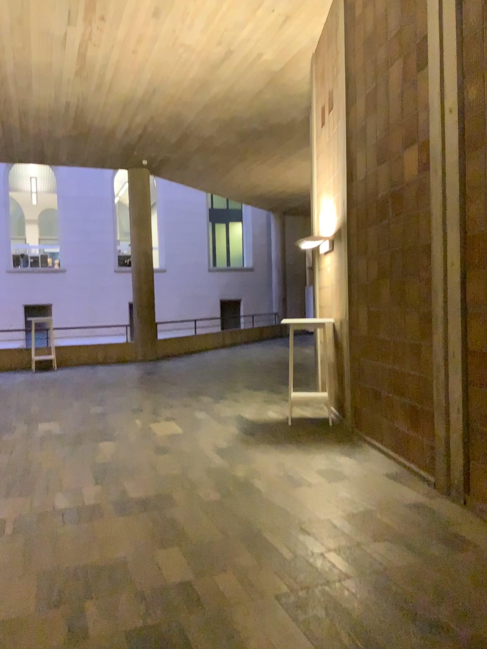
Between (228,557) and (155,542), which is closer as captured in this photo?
(228,557)

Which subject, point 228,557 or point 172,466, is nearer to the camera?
point 228,557

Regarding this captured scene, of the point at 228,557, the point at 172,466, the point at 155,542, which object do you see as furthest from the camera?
the point at 172,466

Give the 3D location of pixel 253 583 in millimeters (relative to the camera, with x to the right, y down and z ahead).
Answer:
(55, 1310, 2670)

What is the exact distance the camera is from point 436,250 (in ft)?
12.5

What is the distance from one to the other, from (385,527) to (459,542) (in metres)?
0.42

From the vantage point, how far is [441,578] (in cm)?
268

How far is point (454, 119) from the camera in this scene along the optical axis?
3.54 meters

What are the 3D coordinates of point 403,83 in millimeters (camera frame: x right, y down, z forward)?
(1251, -1818, 4211)

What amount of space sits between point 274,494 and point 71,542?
1416 millimetres

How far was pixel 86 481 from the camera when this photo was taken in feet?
13.8

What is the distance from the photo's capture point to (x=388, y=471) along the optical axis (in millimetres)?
4309

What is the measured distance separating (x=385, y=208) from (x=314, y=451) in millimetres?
2246

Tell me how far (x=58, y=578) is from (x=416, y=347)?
2944 mm

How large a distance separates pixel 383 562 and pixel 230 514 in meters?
1.06

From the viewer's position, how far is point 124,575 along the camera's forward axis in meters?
2.77

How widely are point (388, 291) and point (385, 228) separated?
554mm

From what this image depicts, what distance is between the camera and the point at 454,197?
11.8ft

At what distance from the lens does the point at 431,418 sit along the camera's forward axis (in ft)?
13.0

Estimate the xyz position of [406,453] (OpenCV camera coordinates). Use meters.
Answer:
(1.34, 1.12, 4.45)

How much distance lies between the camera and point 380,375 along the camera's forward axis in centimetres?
495

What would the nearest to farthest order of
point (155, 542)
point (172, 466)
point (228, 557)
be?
point (228, 557), point (155, 542), point (172, 466)
